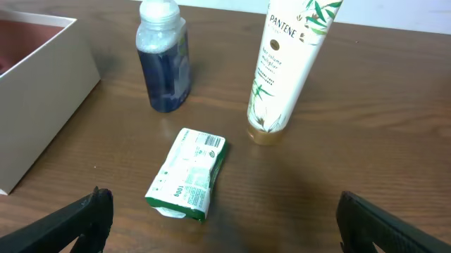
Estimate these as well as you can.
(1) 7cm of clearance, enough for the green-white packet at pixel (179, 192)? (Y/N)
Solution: Y.
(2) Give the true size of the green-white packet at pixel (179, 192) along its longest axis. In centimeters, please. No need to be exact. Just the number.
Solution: 9
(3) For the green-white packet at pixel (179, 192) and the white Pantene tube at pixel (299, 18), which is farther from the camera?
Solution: green-white packet
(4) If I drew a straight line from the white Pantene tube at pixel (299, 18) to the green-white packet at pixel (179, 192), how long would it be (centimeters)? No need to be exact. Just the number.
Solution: 17
